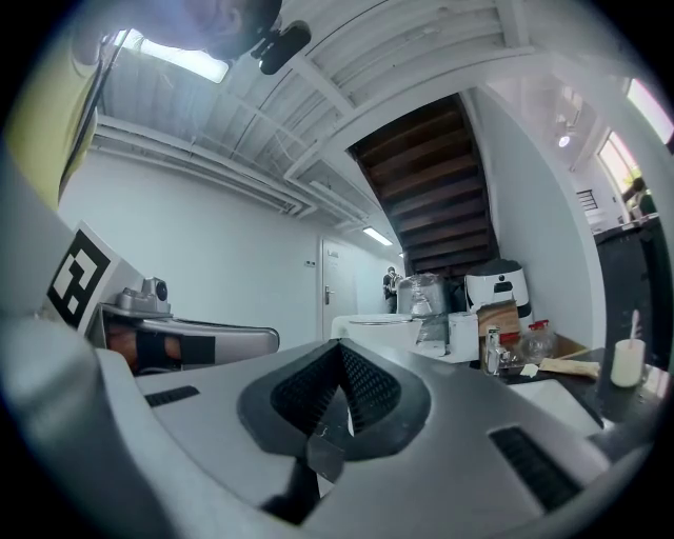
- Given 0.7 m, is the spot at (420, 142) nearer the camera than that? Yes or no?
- no
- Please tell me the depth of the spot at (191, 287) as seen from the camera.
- 1.42 m
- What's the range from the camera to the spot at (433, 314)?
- 1.42 m
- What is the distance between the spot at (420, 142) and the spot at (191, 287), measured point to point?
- 3.02 m
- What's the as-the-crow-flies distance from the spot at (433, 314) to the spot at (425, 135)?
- 1.85 m
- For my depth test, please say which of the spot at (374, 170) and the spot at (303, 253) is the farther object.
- the spot at (303, 253)
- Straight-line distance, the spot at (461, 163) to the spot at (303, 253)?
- 2.53 m
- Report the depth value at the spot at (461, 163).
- 1.27 m
